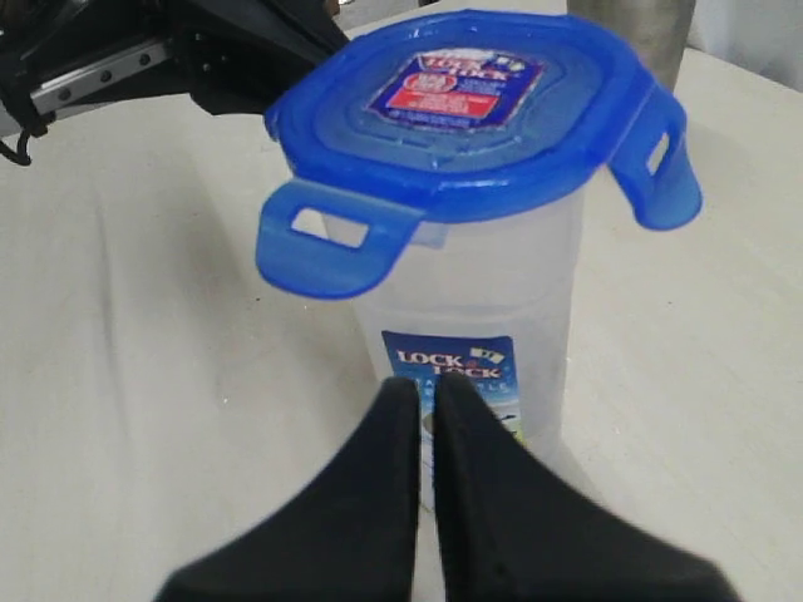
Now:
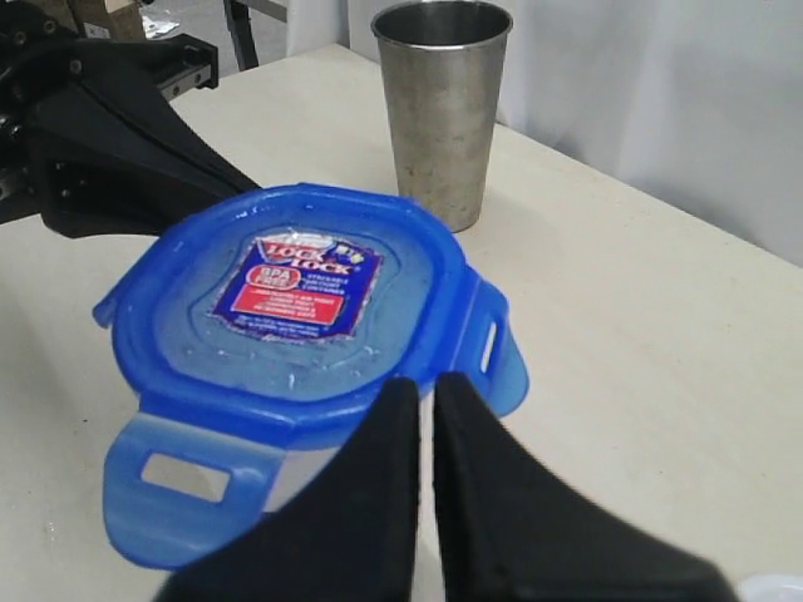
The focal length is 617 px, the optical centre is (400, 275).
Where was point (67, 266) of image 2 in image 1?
[252, 173]
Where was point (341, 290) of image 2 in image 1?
[497, 92]
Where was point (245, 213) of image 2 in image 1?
[409, 36]
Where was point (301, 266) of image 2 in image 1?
[458, 74]
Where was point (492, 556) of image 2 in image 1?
on the gripper
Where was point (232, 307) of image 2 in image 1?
[387, 104]
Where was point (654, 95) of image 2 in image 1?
out of view
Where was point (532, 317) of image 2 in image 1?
[713, 243]
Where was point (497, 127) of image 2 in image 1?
[690, 50]
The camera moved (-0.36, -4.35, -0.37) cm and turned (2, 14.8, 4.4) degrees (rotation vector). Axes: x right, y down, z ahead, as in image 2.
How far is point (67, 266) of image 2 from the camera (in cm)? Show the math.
In image 1: (252, 173)
Lens distortion: small
With the camera's turn undone = (252, 173) rotated by (-2, -14.8, -4.4) degrees = (62, 205)
Parallax in y = 205 − 266 = -61 px
Pixels from centre = 205 − 275 = -70 px
Depth = (focal length × move down − pixels from centre × move ahead) ÷ parallax = (617 × (-4.35) − (-70) × (-0.37)) ÷ (-61) = (-2683.95 − 25.9) ÷ (-61) = -2709.85 ÷ (-61) = 44.4 cm
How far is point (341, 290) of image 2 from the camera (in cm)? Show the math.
In image 1: (497, 92)
Lens distortion: small
With the camera's turn undone = (497, 92) rotated by (-2, -14.8, -4.4) degrees = (323, 115)
Parallax in y = 115 − 290 = -175 px
Pixels from centre = 115 − 275 = -160 px
Depth = (focal length × move down − pixels from centre × move ahead) ÷ parallax = (617 × (-4.35) − (-160) × (-0.37)) ÷ (-175) = (-2683.95 − 59.2) ÷ (-175) = -2743.15 ÷ (-175) = 15.7 cm
